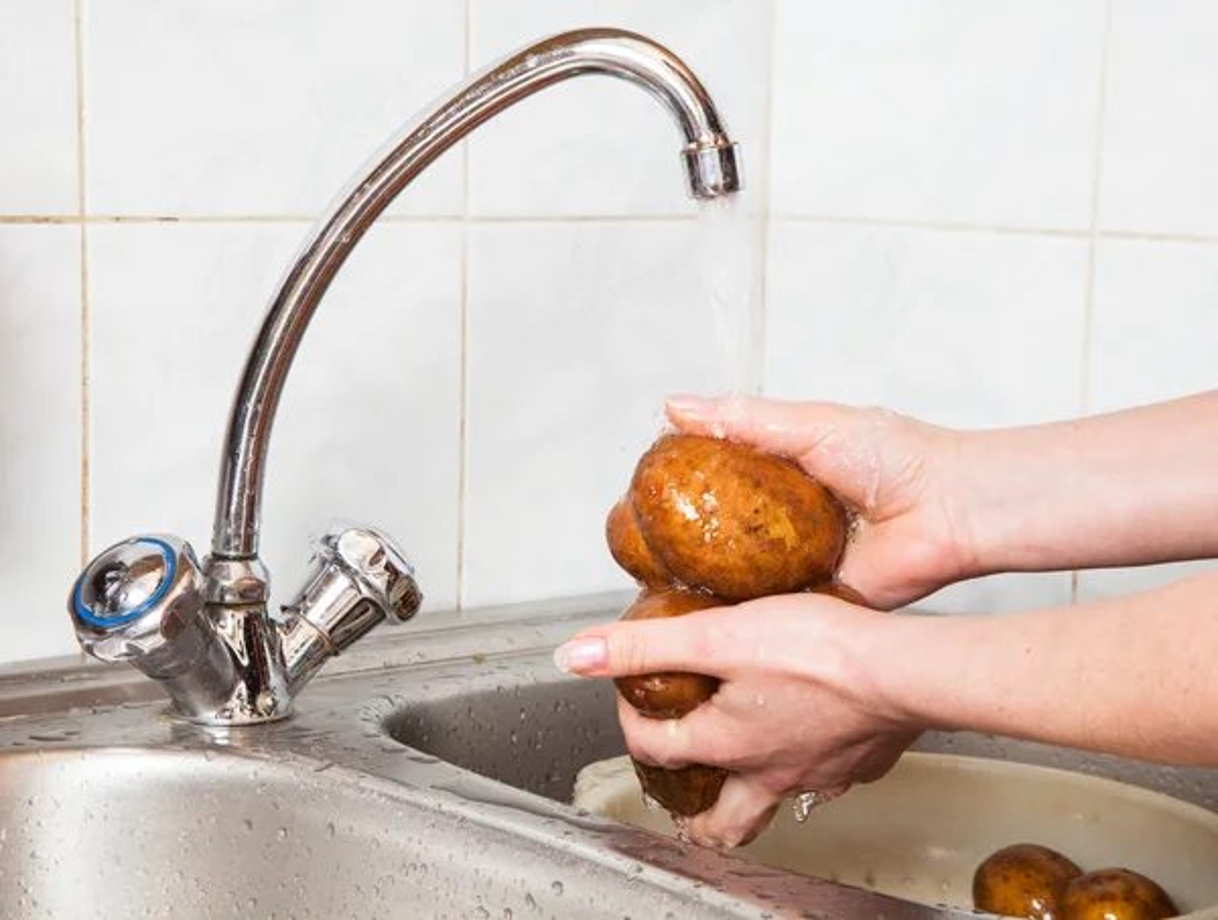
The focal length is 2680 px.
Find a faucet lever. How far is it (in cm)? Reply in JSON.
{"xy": [153, 618], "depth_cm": 91.4}
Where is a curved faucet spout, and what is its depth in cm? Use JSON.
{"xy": [390, 179], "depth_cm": 93.8}
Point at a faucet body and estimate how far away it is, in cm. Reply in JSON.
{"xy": [350, 559], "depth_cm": 97.5}
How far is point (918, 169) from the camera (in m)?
1.183
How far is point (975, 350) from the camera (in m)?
1.165
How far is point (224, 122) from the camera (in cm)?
104.0
